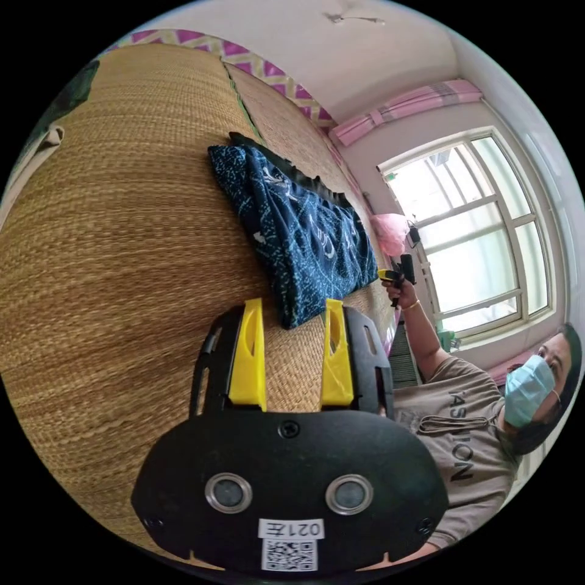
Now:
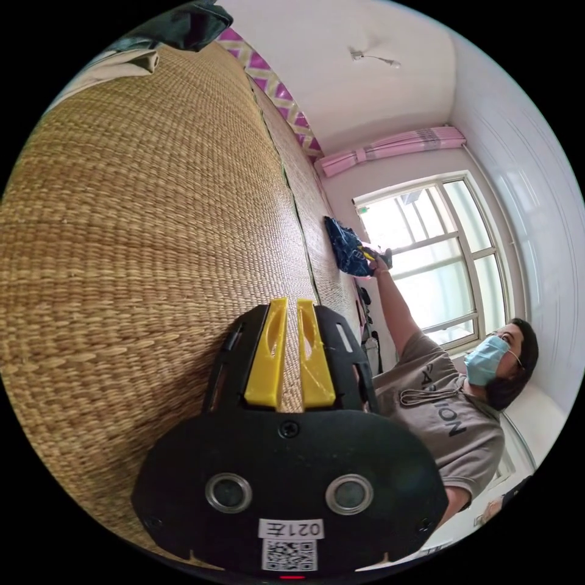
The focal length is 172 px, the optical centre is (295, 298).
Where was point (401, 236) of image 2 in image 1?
[437, 202]
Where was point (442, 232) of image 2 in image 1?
[479, 196]
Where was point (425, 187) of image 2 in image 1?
[453, 145]
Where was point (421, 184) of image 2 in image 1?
[449, 143]
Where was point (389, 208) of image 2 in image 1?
[419, 171]
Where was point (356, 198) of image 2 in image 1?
[380, 165]
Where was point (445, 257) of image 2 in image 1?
[486, 224]
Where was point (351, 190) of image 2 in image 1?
[374, 157]
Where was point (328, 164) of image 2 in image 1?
[343, 132]
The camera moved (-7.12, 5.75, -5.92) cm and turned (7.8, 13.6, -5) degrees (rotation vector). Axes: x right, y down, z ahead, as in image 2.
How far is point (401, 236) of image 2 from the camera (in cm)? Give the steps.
Same point in image 1: (437, 202)
Lens distortion: too large to triangulate
Depth by eye: about 159.8 cm
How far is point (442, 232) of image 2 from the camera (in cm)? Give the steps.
Same point in image 1: (479, 196)
Lens distortion: too large to triangulate
Depth by eye: about 140.1 cm
